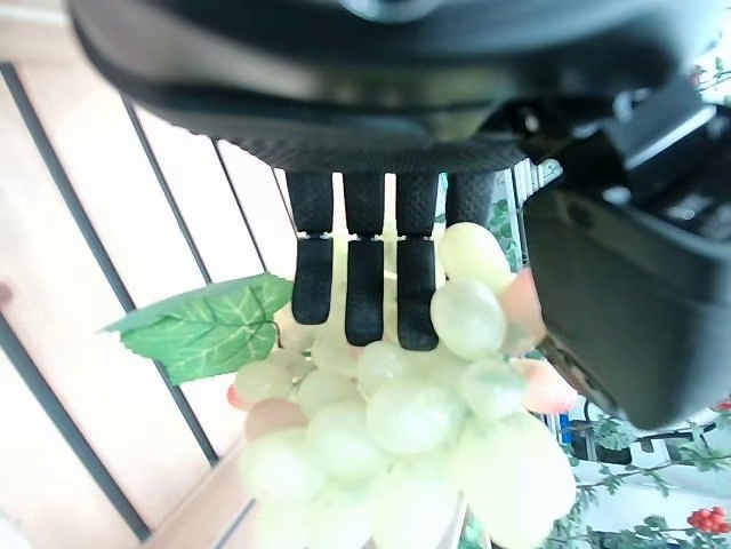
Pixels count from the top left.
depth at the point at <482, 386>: 3.4 inches
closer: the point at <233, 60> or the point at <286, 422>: The point at <233, 60>
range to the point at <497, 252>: 3.9 inches
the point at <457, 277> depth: 3.9 inches
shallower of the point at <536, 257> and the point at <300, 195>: The point at <536, 257>
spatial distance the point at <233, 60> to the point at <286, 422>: 3.5 inches
